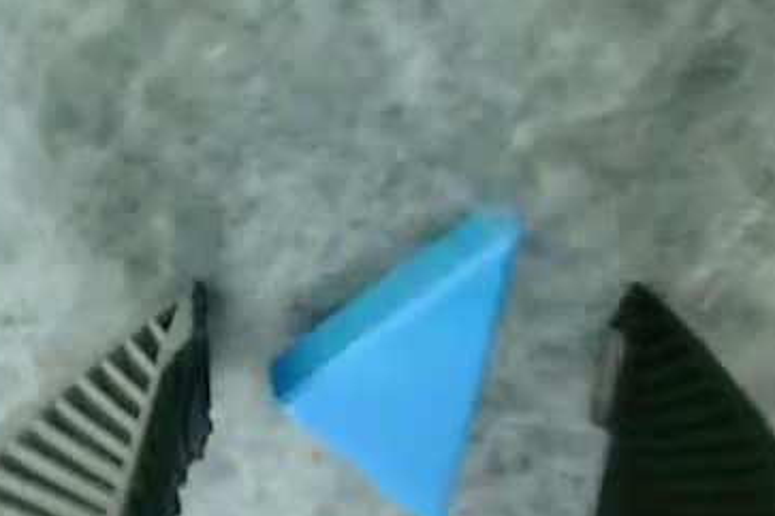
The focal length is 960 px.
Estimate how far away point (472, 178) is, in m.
0.109
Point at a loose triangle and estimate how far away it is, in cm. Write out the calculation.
Position in the image: (406, 369)
Opposite edges: (315, 327), (486, 373)
Span in the image = √((486 − 315)² + (373 − 327)²) = 177 px
Real span ≈ 2.1 cm
Distance = focal length × real span ÷ span in the image = 960 × 2.1 ÷ 177 = 11.4 cm
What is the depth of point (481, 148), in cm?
10.8
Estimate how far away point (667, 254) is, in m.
0.116
